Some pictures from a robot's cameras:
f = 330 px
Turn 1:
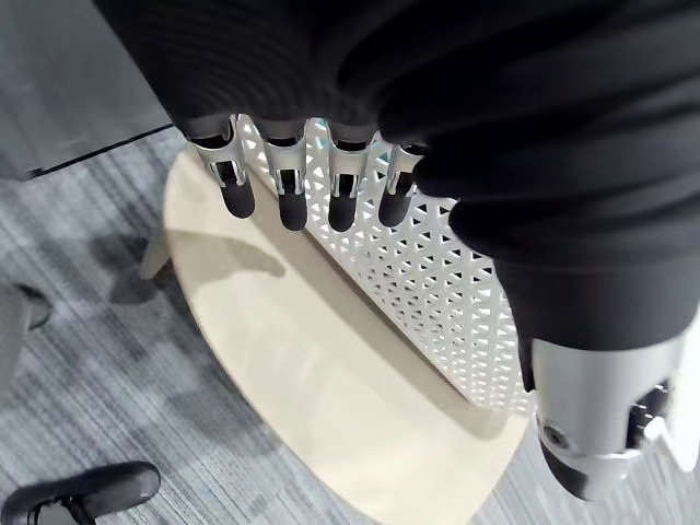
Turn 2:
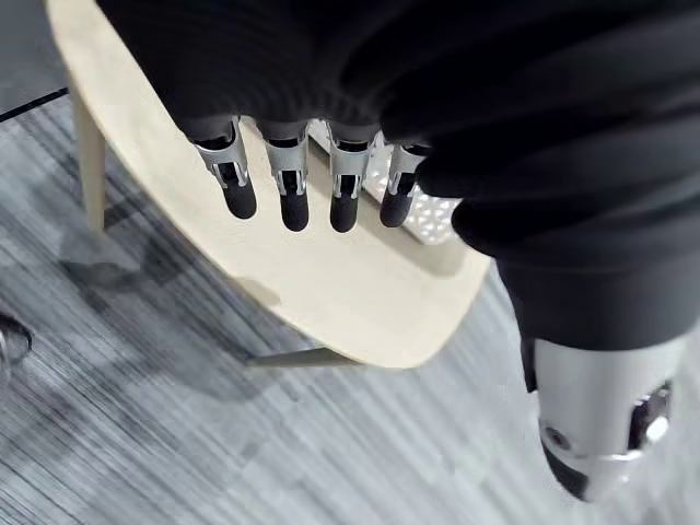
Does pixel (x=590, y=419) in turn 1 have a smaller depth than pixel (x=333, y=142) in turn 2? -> yep
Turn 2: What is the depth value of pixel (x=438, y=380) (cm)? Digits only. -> 79.7
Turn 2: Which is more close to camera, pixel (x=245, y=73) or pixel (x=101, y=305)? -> pixel (x=245, y=73)
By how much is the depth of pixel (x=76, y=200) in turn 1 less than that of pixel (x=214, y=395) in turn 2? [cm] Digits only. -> 8.4
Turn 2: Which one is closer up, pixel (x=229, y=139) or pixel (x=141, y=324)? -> pixel (x=229, y=139)
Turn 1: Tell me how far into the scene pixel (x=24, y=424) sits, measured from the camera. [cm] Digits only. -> 40.9
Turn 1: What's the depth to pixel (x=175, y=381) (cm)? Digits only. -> 49.5
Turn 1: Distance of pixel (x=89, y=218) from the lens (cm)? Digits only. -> 46.0
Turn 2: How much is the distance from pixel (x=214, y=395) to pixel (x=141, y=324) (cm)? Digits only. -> 15.8
